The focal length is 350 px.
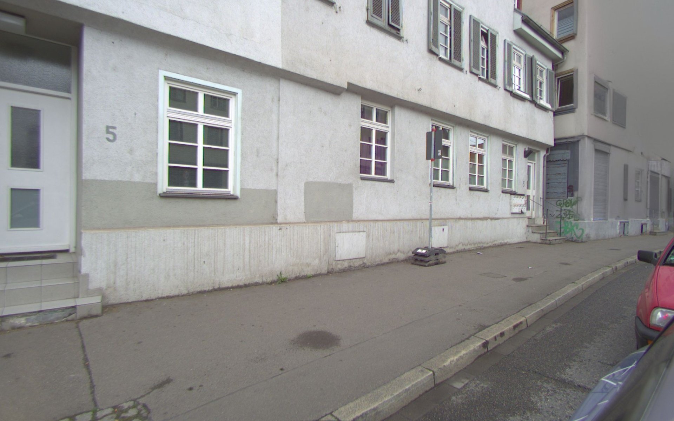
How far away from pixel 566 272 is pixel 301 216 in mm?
5529

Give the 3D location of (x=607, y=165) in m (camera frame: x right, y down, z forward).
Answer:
(11.17, -1.62, 14.17)

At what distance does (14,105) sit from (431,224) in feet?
24.5

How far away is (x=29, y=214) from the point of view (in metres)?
4.70

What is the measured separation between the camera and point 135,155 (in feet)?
15.4

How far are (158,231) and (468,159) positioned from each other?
8.39m

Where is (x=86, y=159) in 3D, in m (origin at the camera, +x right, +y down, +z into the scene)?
(-3.06, -0.56, 4.34)

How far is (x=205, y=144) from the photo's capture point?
5362 millimetres

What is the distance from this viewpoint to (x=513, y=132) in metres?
11.5

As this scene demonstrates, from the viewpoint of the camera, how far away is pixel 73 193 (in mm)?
4805

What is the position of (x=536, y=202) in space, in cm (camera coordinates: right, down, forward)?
(795, -13, 1358)

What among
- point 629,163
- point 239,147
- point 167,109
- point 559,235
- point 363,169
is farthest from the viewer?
point 629,163

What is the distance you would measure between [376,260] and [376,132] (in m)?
2.72

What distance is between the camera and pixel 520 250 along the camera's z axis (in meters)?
9.99

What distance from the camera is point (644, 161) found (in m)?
15.9

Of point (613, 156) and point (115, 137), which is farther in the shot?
point (613, 156)

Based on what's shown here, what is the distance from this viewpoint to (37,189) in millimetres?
4754

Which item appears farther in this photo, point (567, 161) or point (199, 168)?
point (567, 161)

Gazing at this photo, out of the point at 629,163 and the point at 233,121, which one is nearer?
the point at 233,121

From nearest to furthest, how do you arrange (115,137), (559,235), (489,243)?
(115,137), (489,243), (559,235)

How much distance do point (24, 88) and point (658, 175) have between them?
2311 centimetres

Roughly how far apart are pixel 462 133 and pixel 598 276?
4736mm

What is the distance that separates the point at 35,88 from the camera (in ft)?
15.4
